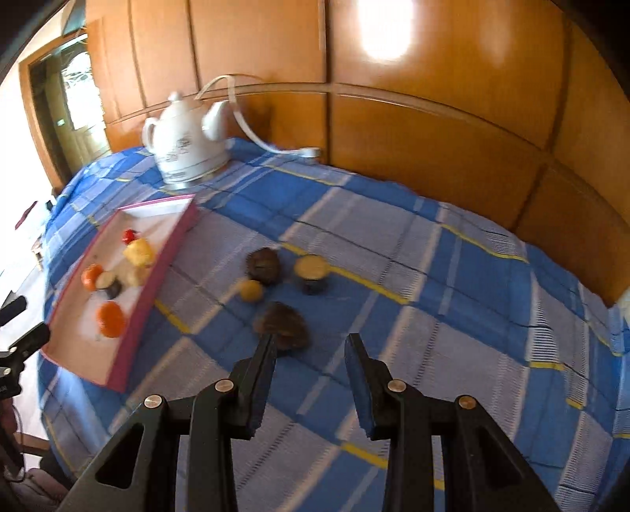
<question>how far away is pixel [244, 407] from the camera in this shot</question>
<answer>6.7 centimeters.</answer>
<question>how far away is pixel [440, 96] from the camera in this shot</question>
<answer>24.7 centimeters.</answer>
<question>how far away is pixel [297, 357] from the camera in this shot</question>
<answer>20.9 centimeters.</answer>
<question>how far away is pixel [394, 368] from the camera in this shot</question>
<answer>19.7 centimeters.</answer>
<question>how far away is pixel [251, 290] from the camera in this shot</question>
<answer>23.5 centimeters.</answer>
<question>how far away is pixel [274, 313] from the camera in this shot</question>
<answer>20.4 centimeters.</answer>
